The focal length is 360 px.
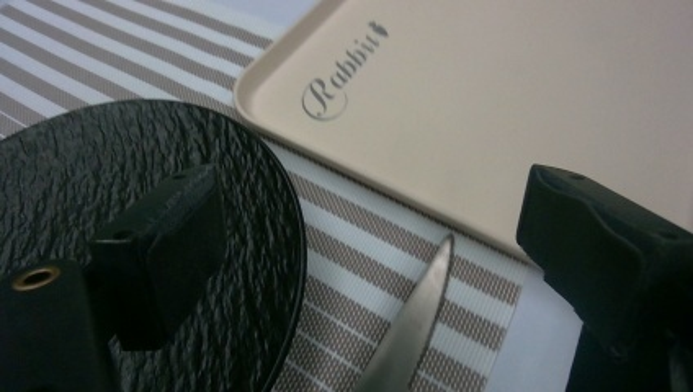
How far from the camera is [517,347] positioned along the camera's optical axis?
6.04 inches

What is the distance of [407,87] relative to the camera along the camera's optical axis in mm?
233

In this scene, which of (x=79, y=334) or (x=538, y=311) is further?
(x=538, y=311)

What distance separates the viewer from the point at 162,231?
7.0cm

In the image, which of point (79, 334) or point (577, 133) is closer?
point (79, 334)

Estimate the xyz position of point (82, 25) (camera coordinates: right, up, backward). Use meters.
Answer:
(-0.214, 0.138, -0.285)

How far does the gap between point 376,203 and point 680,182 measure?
16.4 centimetres

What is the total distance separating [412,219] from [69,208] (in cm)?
17.9

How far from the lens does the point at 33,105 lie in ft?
0.79

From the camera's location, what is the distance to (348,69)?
0.24 m

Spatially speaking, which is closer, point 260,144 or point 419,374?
point 419,374

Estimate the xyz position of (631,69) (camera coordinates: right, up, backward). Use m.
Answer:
(0.191, 0.085, -0.235)

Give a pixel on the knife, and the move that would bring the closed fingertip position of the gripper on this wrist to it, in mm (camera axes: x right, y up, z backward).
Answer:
[412,320], offset (20, -54, -48)

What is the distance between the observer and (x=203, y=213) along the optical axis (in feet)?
0.28

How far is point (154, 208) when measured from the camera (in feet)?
0.24

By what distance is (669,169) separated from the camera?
0.19m

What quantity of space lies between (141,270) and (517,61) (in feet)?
0.85

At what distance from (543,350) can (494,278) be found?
3.5cm
